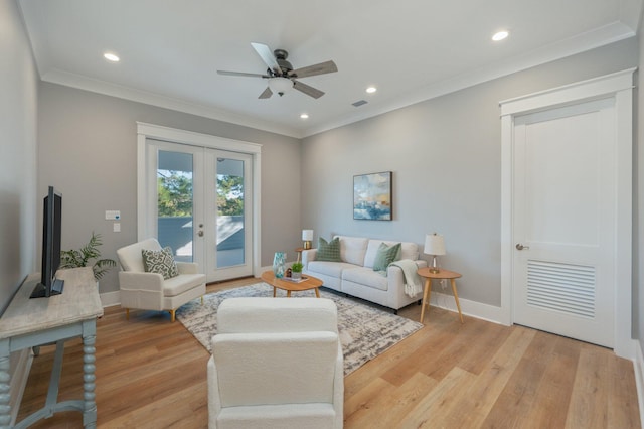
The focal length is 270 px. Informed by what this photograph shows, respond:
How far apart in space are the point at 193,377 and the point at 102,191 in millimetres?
2904

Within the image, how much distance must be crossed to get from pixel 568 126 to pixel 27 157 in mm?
5273

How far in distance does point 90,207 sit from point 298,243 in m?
3.49

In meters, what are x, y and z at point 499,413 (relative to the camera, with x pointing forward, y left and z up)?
(1.78, -1.16, -1.29)

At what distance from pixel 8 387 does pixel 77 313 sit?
0.36 meters

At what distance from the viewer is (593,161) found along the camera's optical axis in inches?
104

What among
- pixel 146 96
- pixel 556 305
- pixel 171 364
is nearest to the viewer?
pixel 171 364

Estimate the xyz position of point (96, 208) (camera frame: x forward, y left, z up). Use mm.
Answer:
(3598, 2980, 73)

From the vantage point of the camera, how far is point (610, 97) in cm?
255

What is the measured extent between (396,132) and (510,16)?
6.38 ft

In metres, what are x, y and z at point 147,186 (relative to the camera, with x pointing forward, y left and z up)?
(4.09, 2.62, 0.41)

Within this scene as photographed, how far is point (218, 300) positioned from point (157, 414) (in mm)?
2178

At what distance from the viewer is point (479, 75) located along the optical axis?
3.25 meters

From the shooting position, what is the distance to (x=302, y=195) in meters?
5.91

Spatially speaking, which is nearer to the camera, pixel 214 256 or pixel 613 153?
pixel 613 153

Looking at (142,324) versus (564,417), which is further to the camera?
(142,324)

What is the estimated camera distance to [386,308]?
3.57 meters

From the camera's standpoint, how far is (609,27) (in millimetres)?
2443

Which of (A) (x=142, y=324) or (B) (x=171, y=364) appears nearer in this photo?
(B) (x=171, y=364)

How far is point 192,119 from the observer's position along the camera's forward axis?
4.40 meters

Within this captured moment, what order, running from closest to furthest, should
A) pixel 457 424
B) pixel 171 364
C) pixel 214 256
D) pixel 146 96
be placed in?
pixel 457 424 < pixel 171 364 < pixel 146 96 < pixel 214 256

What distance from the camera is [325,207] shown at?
5395 millimetres

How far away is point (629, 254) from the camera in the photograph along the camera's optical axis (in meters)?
2.41
